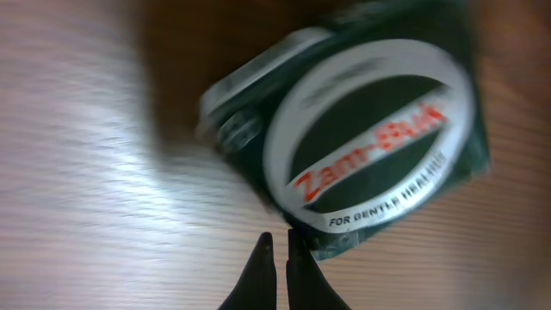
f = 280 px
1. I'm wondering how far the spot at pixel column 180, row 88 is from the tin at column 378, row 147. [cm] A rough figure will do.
Around 6 centimeters, point to point.
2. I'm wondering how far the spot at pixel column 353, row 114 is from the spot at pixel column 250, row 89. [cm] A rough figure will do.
Around 3 centimeters, point to point.
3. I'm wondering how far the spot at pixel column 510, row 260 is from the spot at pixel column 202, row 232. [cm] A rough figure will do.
Around 19 centimeters, point to point.
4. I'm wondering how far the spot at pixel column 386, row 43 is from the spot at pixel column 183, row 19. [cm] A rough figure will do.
Around 5 centimeters, point to point.
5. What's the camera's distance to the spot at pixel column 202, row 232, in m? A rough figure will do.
Approximately 0.11 meters.
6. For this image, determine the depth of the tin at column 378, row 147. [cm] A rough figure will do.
It's roughly 8 centimeters from the lens.
